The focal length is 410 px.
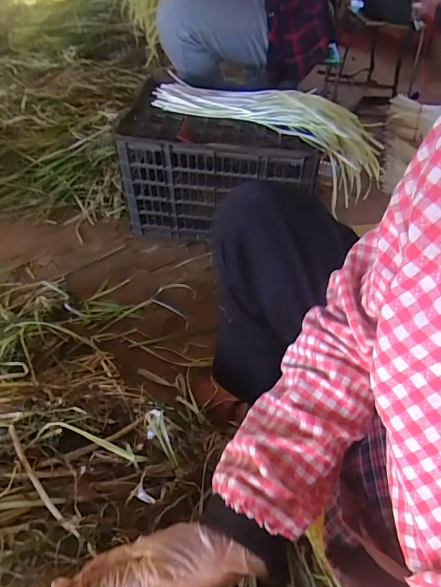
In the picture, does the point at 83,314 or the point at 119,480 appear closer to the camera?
the point at 119,480

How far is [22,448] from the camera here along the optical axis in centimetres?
49.4

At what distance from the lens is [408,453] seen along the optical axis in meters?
0.227

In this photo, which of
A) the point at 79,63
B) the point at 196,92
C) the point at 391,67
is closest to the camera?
the point at 196,92

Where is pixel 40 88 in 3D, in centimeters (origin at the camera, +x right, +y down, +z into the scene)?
(-69.8, -79.0, 175.9)

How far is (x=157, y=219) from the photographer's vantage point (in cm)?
113.0

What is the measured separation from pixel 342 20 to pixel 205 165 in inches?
52.40

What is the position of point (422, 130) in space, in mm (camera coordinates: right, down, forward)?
(705, -561, 1461)

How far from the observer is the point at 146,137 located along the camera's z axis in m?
0.992

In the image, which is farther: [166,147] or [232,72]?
[232,72]

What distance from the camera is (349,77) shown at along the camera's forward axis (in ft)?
6.882

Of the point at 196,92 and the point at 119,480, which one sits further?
the point at 196,92

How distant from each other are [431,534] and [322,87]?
2.095 meters

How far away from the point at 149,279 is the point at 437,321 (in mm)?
894

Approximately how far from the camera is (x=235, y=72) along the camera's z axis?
1.676 meters

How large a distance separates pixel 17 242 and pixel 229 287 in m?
0.846

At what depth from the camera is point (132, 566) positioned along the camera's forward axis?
0.274 meters

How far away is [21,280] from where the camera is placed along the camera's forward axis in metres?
1.055

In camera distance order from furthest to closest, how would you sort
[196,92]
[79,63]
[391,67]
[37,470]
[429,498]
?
[391,67], [79,63], [196,92], [37,470], [429,498]

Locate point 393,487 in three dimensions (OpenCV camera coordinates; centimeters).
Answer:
(12.1, 13.6, 27.1)

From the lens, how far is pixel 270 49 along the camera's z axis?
1.341m

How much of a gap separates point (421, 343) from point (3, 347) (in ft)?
2.676

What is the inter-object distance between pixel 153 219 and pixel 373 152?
0.601m
